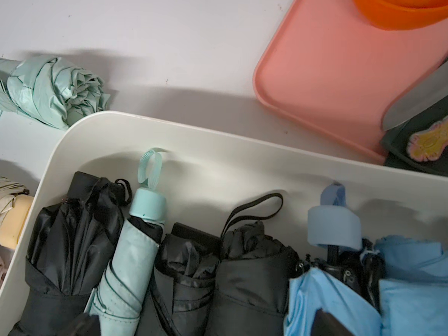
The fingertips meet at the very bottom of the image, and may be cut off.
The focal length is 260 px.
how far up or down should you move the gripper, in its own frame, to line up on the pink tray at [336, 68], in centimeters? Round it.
Move the gripper 7 cm up.

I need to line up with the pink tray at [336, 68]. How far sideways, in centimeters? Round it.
About 13 cm to the right, I think.

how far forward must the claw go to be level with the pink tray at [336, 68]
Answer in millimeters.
Roughly 219 mm ahead of the tips.

